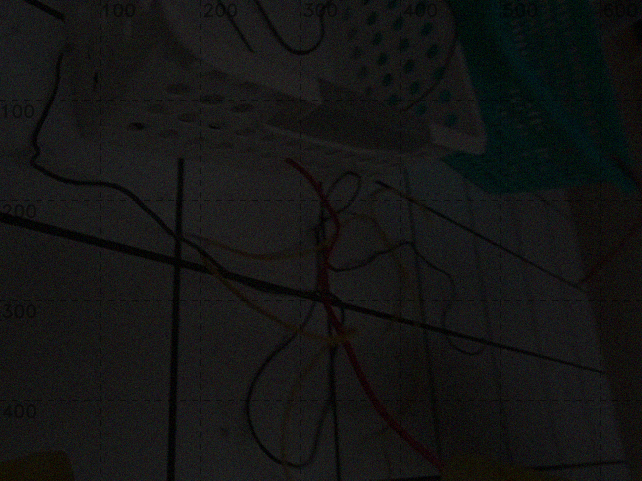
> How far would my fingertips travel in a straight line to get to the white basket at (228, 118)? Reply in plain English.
Distance from the fingertips to the white basket at (228, 118): 147 mm.
